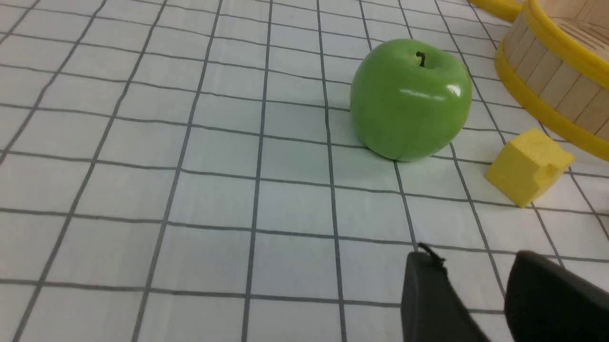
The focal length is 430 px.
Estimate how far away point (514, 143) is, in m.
0.291
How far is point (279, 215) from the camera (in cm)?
25.6
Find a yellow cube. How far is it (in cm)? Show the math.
Position in the image: (528, 165)
Opposite edges: (504, 194), (551, 139)
Apparent span = √((551 − 504)² + (194 − 139)²) = 72 px
Actual span ≈ 4.8 cm
Distance = focal length × actual span / apparent span = 430 × 4.8 / 72 = 28.7 cm
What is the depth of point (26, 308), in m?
0.193
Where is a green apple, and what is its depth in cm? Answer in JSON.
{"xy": [410, 99], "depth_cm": 26.3}
